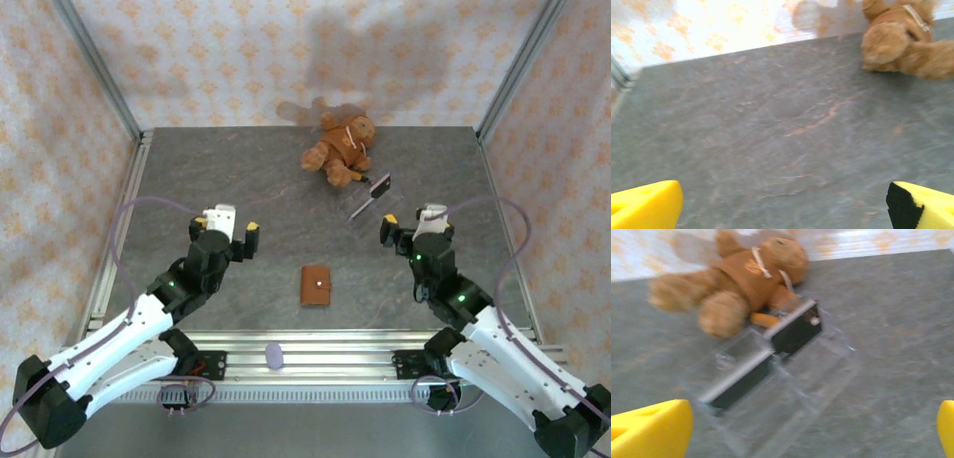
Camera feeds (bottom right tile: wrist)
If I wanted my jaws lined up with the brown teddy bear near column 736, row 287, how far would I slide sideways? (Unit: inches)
5.2 in left.
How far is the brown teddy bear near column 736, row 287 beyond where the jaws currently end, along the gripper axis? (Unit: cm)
33.0 cm.
